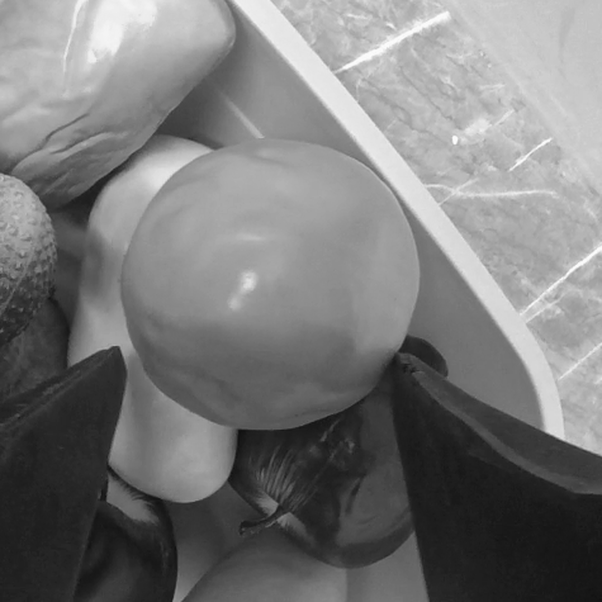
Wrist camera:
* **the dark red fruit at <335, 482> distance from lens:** 0.169m.
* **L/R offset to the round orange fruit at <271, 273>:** Right by 0.005m.
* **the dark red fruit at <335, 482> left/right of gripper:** Right.
